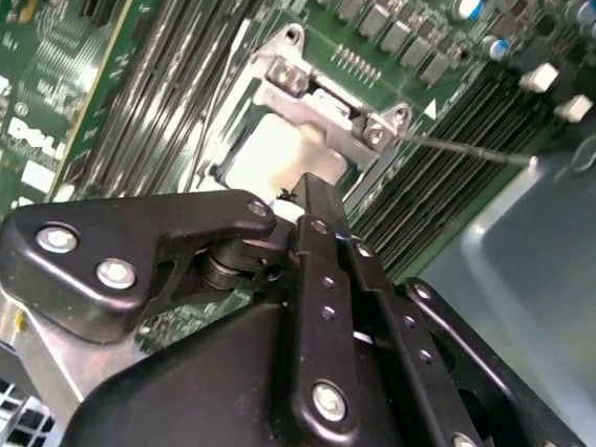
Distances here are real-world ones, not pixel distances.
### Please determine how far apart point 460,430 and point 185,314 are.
18.8 cm

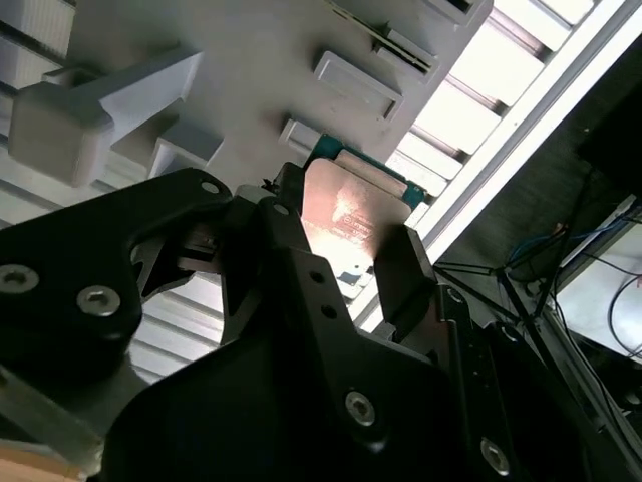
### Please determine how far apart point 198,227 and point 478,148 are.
24.2 cm

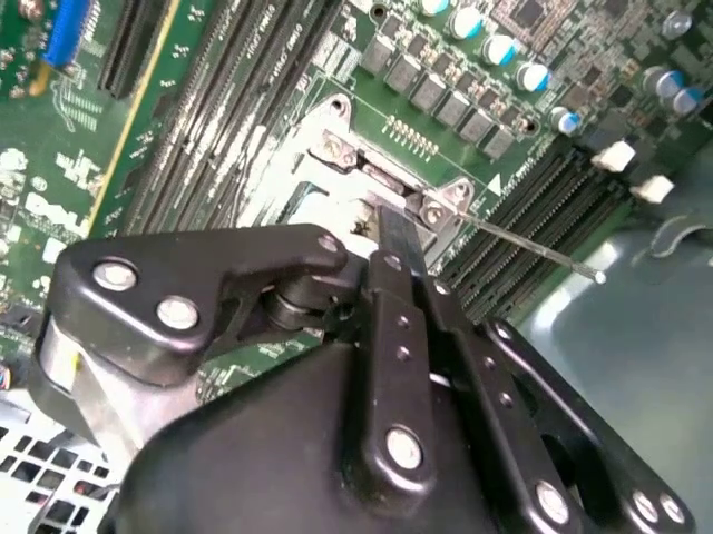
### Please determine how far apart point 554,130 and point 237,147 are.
11.3 cm

